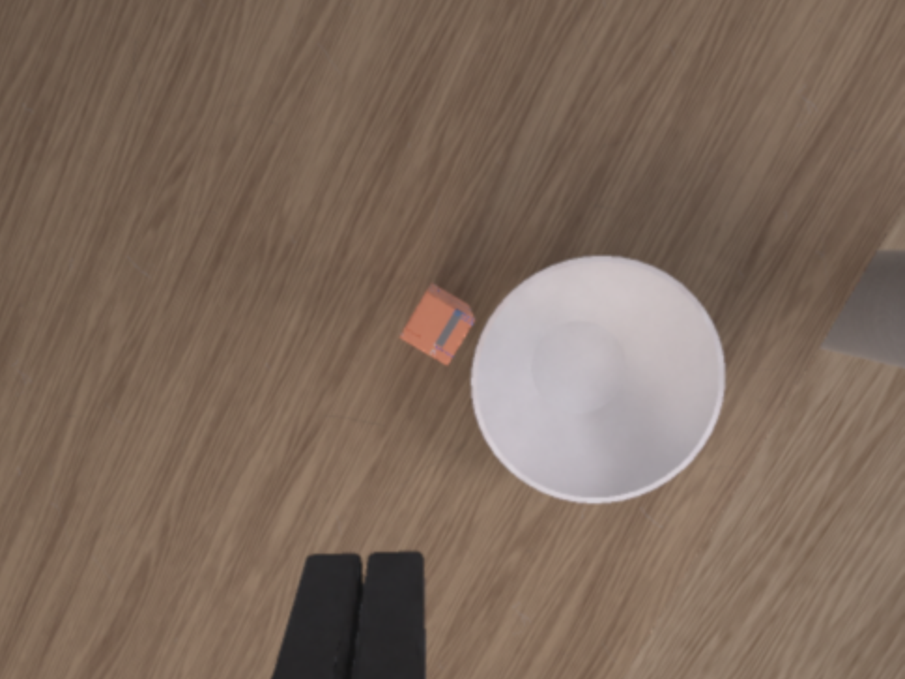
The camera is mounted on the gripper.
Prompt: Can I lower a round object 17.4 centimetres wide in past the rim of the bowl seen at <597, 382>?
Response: no

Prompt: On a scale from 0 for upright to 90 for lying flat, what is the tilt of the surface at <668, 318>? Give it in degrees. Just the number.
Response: 37

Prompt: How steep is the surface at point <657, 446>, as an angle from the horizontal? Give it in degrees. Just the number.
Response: 56

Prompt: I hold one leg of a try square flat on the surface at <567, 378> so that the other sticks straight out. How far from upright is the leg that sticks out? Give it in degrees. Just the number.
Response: 0

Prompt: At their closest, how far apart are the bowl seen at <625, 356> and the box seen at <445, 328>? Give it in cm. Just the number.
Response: 1.0

